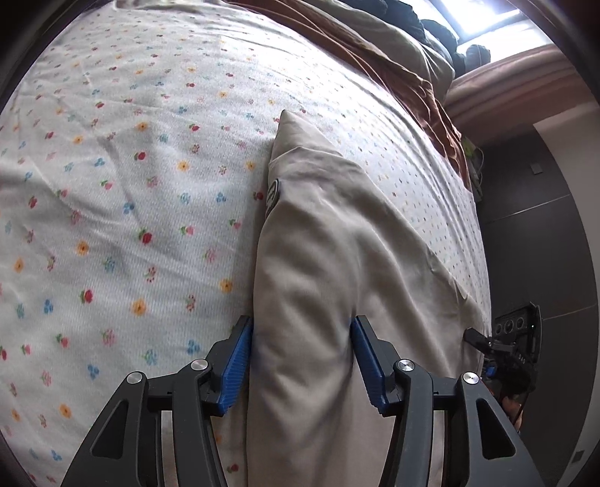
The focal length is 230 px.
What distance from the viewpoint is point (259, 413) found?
8.9 centimetres

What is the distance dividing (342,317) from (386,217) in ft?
0.288

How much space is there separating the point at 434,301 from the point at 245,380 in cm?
17.9

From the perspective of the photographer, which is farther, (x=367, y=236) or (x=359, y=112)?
(x=359, y=112)

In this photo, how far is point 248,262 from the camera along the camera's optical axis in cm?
13.2

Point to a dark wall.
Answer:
(533,244)

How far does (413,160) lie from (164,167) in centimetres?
37.8

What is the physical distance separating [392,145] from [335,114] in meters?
0.124

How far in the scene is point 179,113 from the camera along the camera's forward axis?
12.2 cm

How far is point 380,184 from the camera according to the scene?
24.2 centimetres

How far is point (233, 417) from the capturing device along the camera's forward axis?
96 mm

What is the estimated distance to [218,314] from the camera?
0.370 feet

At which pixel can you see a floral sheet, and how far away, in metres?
(131, 187), 0.099 metres

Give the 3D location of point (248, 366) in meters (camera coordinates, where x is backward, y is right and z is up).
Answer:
(-0.104, -0.026, -0.053)

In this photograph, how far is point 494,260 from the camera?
3.514 feet

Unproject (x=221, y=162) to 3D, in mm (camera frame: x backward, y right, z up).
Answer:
(-136, -52, 64)

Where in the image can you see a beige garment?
(338, 262)

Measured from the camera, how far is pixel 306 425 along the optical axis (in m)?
0.087

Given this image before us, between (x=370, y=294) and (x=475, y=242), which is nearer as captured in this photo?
(x=370, y=294)
